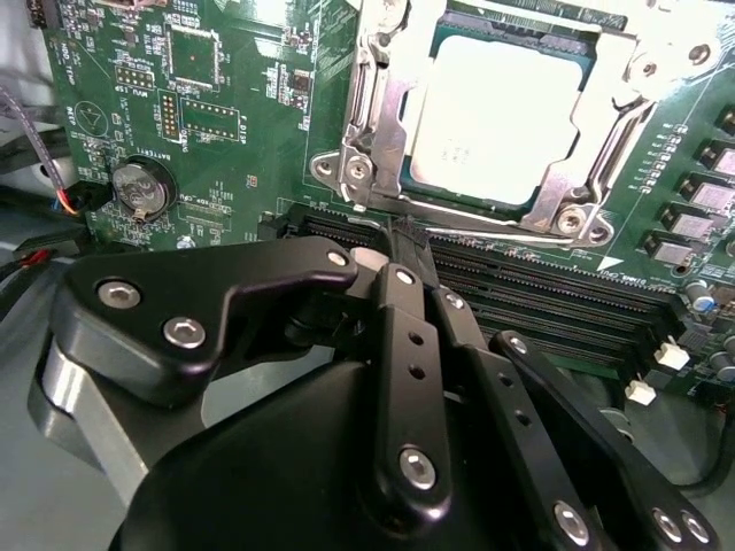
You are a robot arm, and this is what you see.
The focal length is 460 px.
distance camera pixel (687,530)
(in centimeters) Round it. Around 8cm.
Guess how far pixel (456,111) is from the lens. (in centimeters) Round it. Around 13cm.
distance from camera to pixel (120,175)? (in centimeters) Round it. Around 16cm.
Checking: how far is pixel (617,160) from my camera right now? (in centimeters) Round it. Around 13cm.
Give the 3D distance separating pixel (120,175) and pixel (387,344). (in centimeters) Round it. Around 13cm.
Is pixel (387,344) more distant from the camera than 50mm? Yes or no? Yes.
